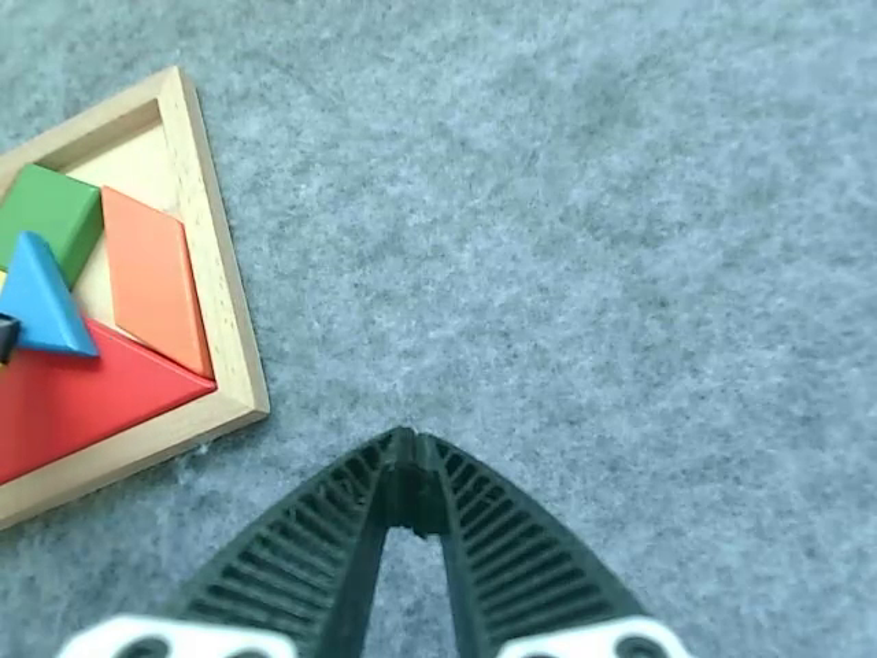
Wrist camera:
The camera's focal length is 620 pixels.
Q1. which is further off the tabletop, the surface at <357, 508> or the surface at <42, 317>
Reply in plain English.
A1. It's the surface at <357, 508>.

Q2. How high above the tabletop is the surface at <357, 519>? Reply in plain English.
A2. It's 2.1 inches up.

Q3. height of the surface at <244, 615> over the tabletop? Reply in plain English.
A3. It's 2.8 inches up.

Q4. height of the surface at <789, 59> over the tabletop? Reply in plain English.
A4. It's 0.0 inches up.

